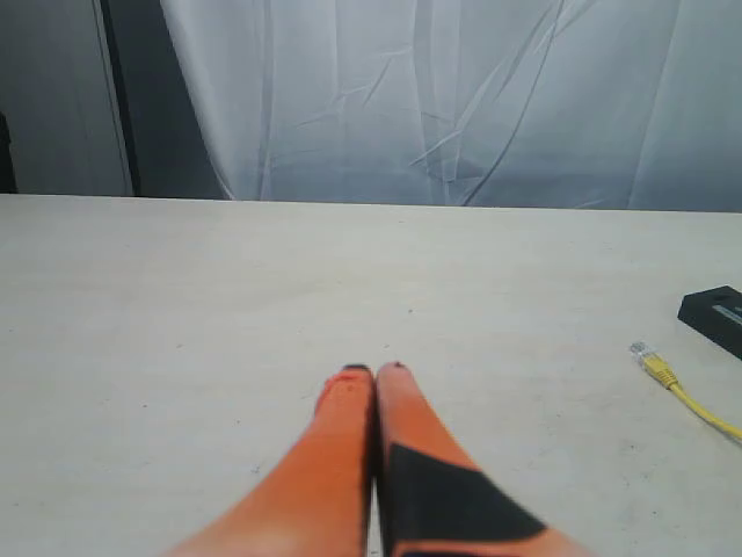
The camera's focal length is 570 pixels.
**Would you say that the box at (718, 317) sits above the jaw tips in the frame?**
Yes.

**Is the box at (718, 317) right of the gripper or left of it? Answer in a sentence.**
Compared with the jaws, the box at (718, 317) is off to the right.

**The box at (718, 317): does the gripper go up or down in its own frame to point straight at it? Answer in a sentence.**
In the tool frame, pointing straight at the box at (718, 317) requires the gripper to move down.

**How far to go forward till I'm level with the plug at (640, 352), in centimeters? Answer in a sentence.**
The axial distance from the jaws to the plug at (640, 352) is 30.0 cm.

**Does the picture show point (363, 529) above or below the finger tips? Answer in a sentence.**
Point (363, 529) appears below the finger tips in the picture.

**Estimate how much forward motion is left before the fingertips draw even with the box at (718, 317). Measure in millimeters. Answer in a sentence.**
The remaining forward travel before the fingers are even with the box at (718, 317) is 320 mm.

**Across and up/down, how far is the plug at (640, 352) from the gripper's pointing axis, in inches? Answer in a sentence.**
The alignment correction needed for the plug at (640, 352) in the gripper's own frame is 8.4 in right and 6.4 in down.

